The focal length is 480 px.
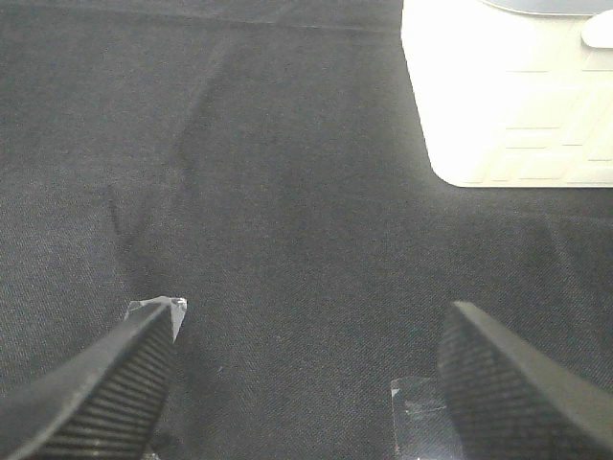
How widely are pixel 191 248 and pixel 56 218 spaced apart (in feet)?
0.369

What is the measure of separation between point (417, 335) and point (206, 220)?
0.188 meters

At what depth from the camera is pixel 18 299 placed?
0.346 metres

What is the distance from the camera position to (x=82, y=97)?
0.479 metres

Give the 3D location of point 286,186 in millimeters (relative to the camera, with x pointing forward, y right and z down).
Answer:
(423, -18, -24)

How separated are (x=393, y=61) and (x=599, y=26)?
28.2 centimetres

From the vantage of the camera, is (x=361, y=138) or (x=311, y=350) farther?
(x=361, y=138)

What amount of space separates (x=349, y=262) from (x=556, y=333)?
0.516ft

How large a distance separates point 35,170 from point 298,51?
296 millimetres

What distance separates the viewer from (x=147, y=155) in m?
0.436

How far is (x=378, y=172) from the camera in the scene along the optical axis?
0.439 meters

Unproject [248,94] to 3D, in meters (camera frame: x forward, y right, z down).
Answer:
(0.493, -0.060, -0.122)

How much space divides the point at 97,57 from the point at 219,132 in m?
0.180

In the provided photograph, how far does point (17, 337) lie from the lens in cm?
32.9

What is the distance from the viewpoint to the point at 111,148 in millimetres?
439

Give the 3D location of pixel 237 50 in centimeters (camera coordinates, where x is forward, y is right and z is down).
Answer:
(53.8, -7.8, -18.3)

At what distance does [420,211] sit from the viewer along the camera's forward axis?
41.4 centimetres

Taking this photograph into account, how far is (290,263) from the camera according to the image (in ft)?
1.234

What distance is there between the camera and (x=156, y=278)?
0.362 m

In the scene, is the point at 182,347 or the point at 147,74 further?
the point at 147,74
